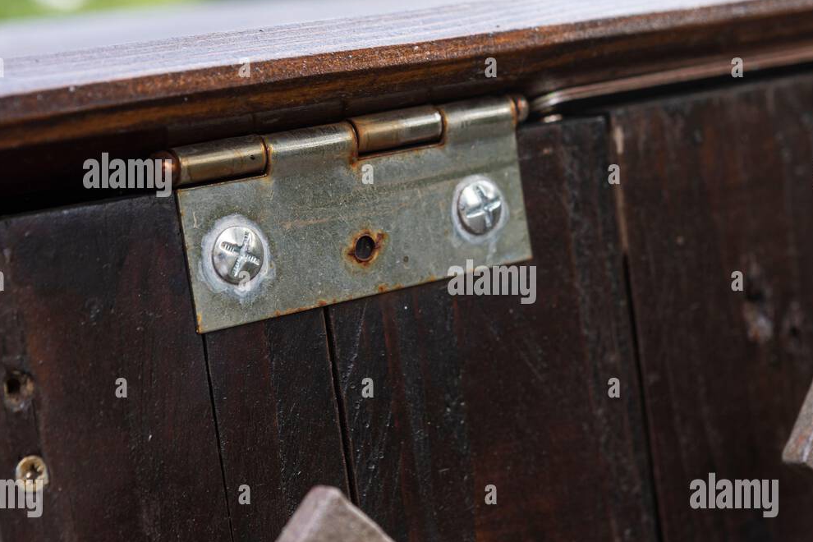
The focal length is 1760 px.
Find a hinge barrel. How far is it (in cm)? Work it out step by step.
Location: (398, 129)
Edges: (355, 135), (443, 121)
Span in the image = sqrt((443 - 355)^2 + (135 - 121)^2) = 89 px
Actual span ≈ 1.6 cm
Depth = focal length * actual span / span in the image = 1760 * 1.6 / 89 = 31.6 cm
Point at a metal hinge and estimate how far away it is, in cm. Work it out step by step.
Location: (350, 208)
Edges: (186, 244), (516, 171)
Span in the image = sqrt((516 - 186)^2 + (244 - 171)^2) = 338 px
Actual span ≈ 6.1 cm
Depth = focal length * actual span / span in the image = 1760 * 6.1 / 338 = 31.8 cm
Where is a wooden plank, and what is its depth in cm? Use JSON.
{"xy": [722, 334], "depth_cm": 36.4}
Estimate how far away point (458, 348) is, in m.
0.33
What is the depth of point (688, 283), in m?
0.36
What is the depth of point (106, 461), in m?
0.30
